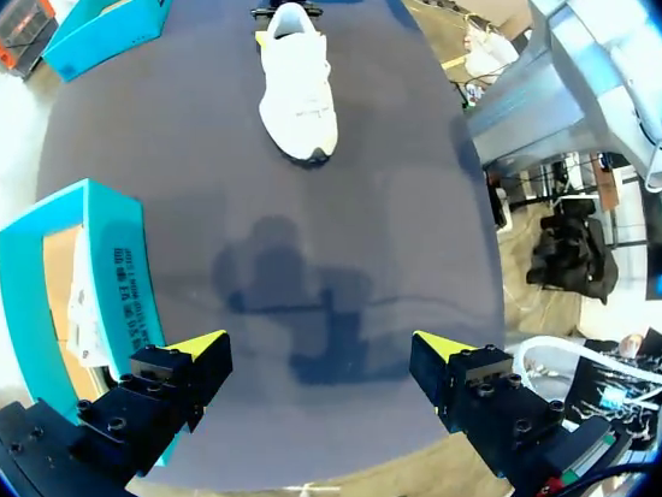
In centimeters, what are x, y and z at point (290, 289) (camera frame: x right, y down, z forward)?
(-5.8, 6.0, 36.4)

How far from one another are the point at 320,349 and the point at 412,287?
178mm

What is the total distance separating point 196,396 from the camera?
0.07 m

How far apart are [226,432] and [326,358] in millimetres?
232

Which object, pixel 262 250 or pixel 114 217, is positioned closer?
pixel 114 217

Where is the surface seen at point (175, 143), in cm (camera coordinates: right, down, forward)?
(-25.2, -16.8, 33.1)

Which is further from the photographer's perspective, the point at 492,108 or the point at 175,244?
the point at 492,108

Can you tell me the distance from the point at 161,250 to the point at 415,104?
522mm

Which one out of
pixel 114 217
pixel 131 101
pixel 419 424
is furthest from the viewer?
pixel 419 424

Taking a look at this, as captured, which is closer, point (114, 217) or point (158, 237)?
point (114, 217)

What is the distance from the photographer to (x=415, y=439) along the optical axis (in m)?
0.40

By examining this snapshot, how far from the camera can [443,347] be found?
90 millimetres

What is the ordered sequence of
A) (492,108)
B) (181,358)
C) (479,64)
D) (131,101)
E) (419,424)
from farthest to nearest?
1. (479,64)
2. (492,108)
3. (419,424)
4. (131,101)
5. (181,358)

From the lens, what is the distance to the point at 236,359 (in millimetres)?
342

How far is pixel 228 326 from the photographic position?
0.34m

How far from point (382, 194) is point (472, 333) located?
1.074ft

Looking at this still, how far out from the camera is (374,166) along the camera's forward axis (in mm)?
398

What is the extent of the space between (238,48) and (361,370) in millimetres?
627

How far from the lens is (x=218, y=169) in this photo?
34.6cm

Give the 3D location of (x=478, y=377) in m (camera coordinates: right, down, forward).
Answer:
(0.049, 0.043, 0.066)

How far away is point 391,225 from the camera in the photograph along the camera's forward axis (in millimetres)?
400

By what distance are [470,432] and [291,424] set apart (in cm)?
40.1

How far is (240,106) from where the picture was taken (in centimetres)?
35.5
